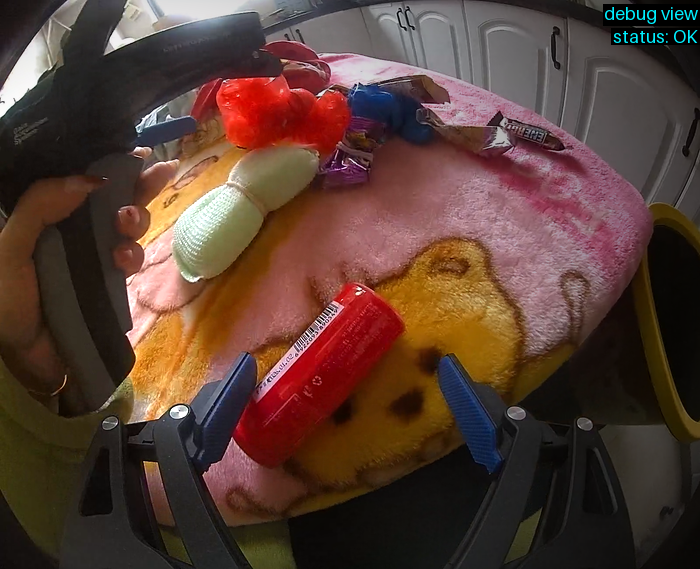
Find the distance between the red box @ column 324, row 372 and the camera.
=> Around 10.6cm.
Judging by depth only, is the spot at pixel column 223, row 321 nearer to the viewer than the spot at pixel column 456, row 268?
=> No.
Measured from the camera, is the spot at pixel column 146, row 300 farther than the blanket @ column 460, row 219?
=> Yes.
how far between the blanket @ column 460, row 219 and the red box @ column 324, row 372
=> Looks like 12.1cm.
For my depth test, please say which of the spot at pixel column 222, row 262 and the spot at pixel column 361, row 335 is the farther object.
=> Farther: the spot at pixel column 222, row 262
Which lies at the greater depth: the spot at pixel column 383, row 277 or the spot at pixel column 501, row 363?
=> the spot at pixel column 383, row 277
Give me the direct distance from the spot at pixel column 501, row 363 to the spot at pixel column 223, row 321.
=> Approximately 16.4cm.
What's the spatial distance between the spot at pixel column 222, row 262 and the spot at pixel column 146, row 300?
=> I get 11.7cm.
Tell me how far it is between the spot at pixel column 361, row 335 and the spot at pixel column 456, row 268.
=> About 6.8cm, straight-line.
